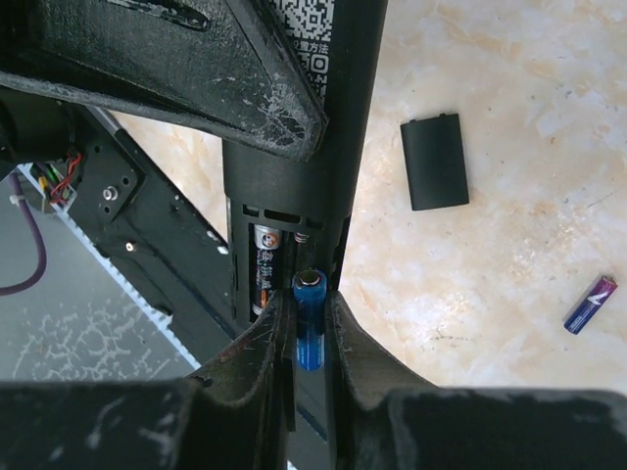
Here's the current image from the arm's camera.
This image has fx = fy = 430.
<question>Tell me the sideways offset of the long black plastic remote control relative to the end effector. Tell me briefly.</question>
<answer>It comes to 0.4 cm left.</answer>
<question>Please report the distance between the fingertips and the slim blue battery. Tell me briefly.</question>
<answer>It's 1.9 cm.</answer>
